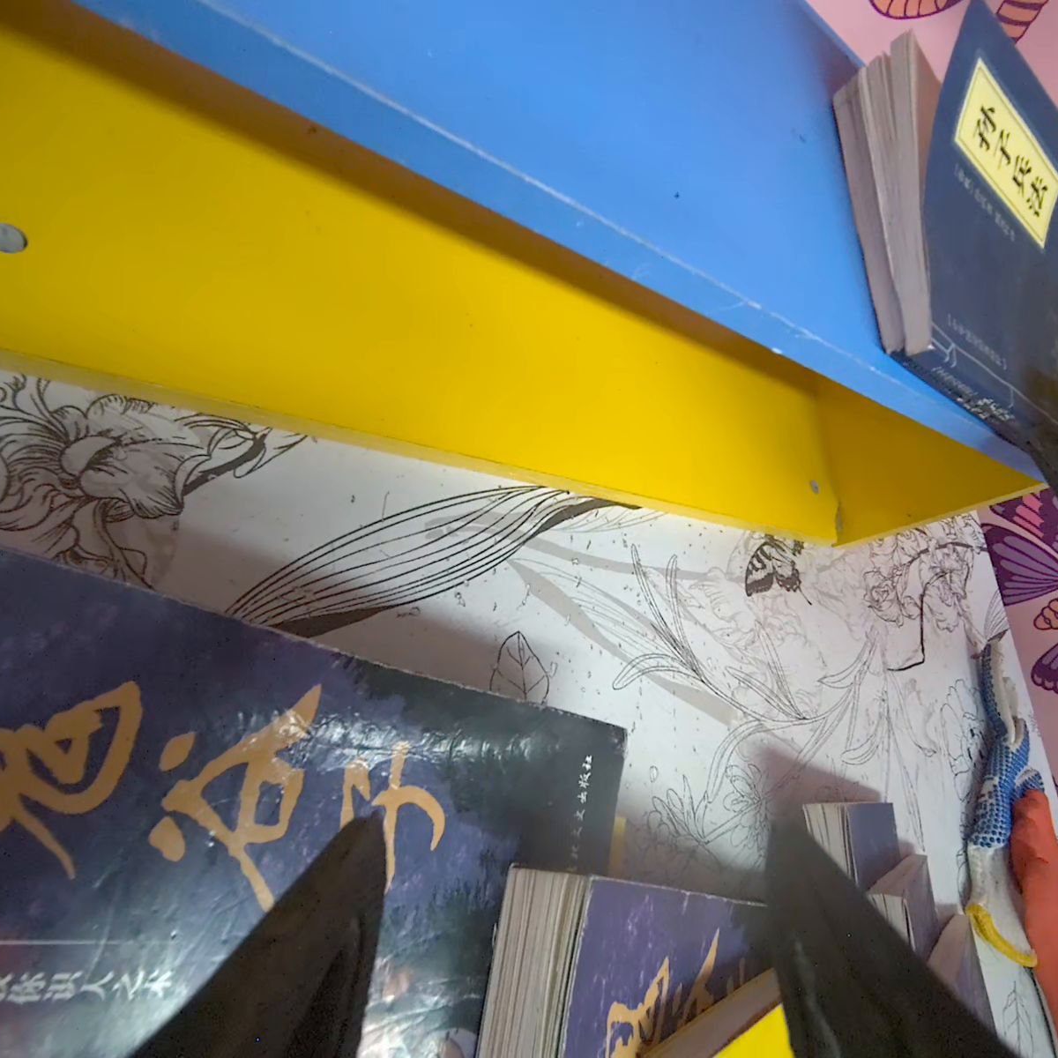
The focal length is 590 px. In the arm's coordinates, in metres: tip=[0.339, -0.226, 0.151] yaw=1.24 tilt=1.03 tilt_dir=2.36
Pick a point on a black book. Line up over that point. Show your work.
Black book: at (80, 778)
Where the gripper would land: (324, 829)
Offset right in the picture ~ -0.067 m
Offset up in the picture ~ 0.013 m
Picture right, in the arm's axes = (cos(yaw), sin(yaw)) = (cos(1.24), sin(1.24)) = (0.325, 0.946)
Picture up, in the arm's axes = (-sin(yaw), cos(yaw)) = (-0.946, 0.325)
Move = offset right * picture right + offset up * picture up = -0.067 * (0.325, 0.946) + 0.013 * (-0.946, 0.325) = (-0.034, -0.059) m
Target = tip + move = (0.339, -0.226) + (-0.034, -0.059) = (0.305, -0.285) m
Length of the move = sqrt((-0.034)**2 + (-0.059)**2) = 0.068 m
Lined up before the move (within 0.02 m)? 0.068 >= 0.02, so no
